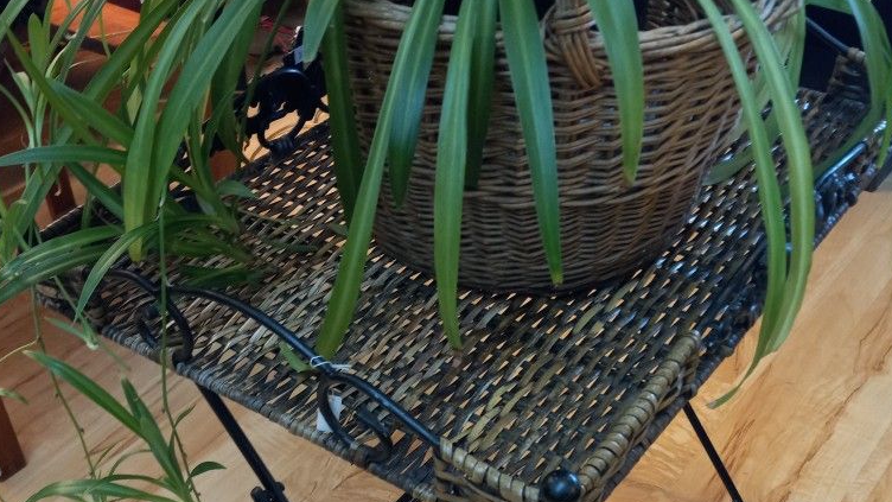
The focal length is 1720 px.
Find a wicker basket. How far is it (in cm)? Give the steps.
Position in the image: (581, 121)
Endpoints: (378, 217), (798, 4)
Size in pixels = sqrt((798 - 378)**2 + (217 - 4)**2) = 471 px
True size ~ 29.8 cm
Distance from the camera = focal length * true size / size in pixels = 1720 * 29.8 / 471 = 108.8 cm
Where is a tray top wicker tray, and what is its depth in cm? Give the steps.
Position in the image: (511, 343)
Endpoints: (114, 337), (867, 177)
Size in pixels = sqrt((867 - 114)**2 + (337 - 177)**2) = 770 px
True size ~ 52.5 cm
Distance from the camera = focal length * true size / size in pixels = 1720 * 52.5 / 770 = 117.3 cm
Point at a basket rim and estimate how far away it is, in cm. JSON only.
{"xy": [650, 36], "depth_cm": 100.4}
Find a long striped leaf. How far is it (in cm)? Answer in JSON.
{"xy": [459, 133], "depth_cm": 98.6}
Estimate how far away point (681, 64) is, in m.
1.015
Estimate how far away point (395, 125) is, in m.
0.997
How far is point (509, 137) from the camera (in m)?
1.050
